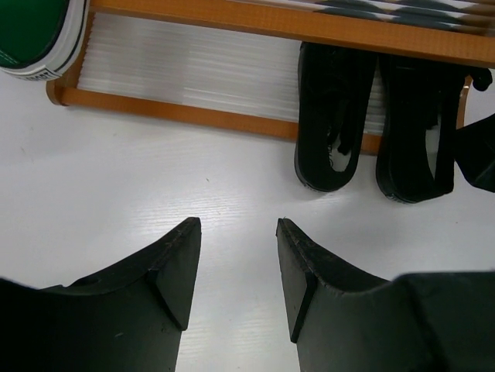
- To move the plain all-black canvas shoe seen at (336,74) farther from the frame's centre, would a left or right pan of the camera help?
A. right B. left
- B.
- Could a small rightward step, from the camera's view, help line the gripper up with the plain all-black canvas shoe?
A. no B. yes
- B.
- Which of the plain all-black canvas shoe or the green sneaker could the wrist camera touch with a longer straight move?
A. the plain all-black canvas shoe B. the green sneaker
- A.
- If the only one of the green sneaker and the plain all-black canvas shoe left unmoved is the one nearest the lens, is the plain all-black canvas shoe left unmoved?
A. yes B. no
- B.
